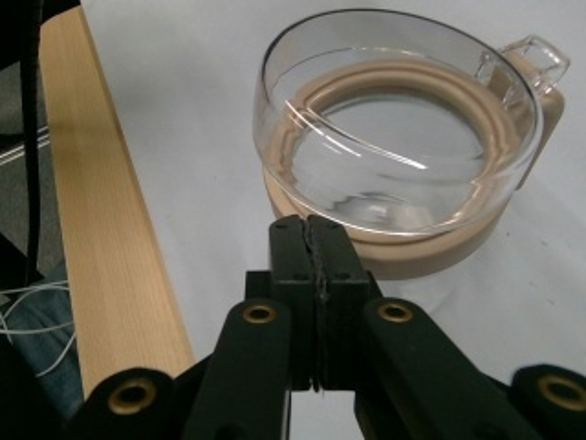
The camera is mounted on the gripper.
Of the point at <297, 297> and the point at <354, 72>, is the latter farther from the camera? Answer in JSON. Answer: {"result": true}
Of the point at <337, 351> and the point at <96, 74>, is the latter farther from the camera? Answer in JSON. Answer: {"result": true}
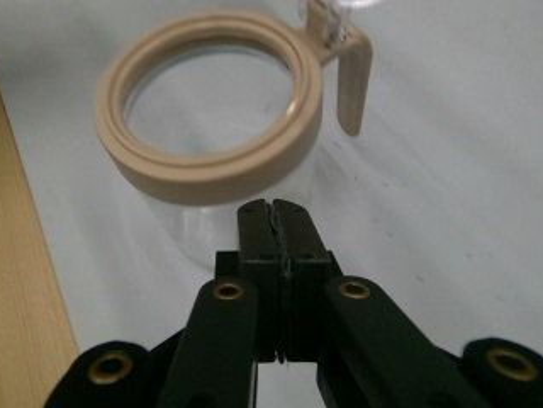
Of the point at <211, 84> and the point at <414, 266>, is the latter farther from the camera? Answer in JSON. Answer: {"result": false}
Of the point at <421, 114> and the point at <39, 26>, is the latter farther from the camera? Answer in JSON. Answer: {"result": true}
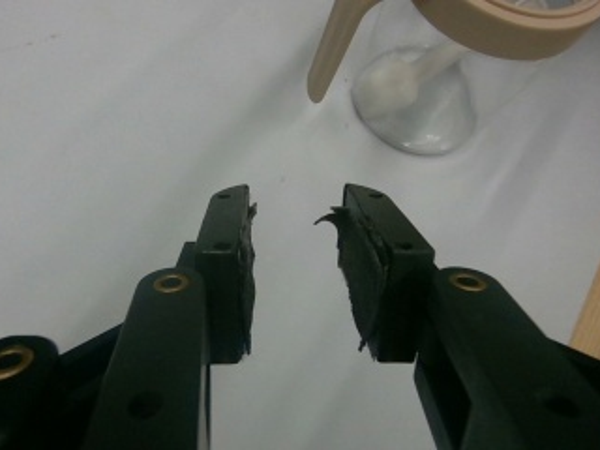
Of the point at <435, 135> and the point at <164, 263>, is the latter farther from the camera? Answer in JSON. Answer: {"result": false}
Of the point at <274, 195> and the point at <319, 396>, is the latter farther from the camera? Answer in JSON. Answer: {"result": false}
